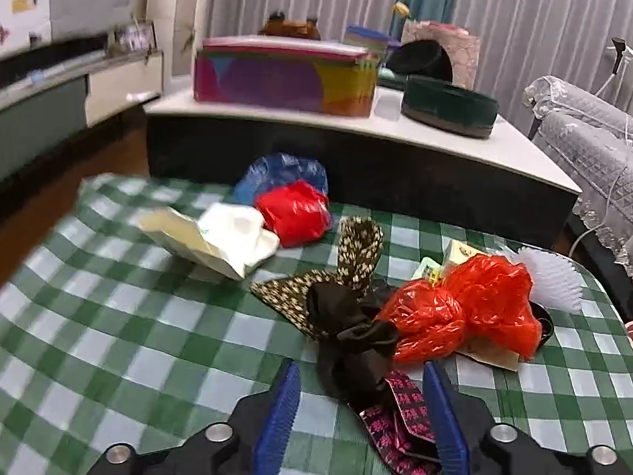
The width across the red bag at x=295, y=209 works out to 67 mm.
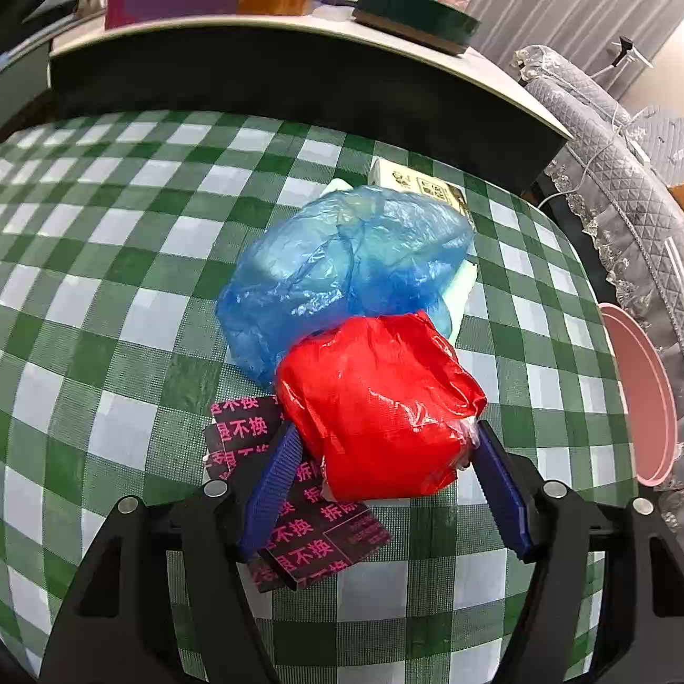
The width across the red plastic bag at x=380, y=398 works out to 61 mm.
